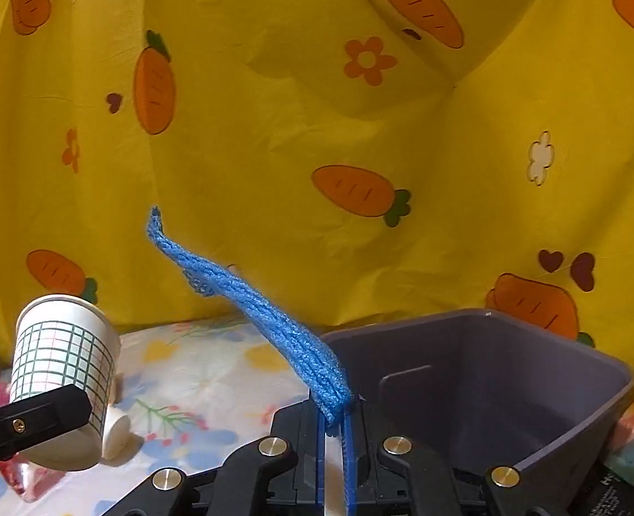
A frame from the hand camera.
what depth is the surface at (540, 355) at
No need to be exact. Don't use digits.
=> twenty-nine centimetres
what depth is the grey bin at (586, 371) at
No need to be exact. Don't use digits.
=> twenty-three centimetres
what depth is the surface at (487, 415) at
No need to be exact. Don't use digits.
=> thirty-six centimetres
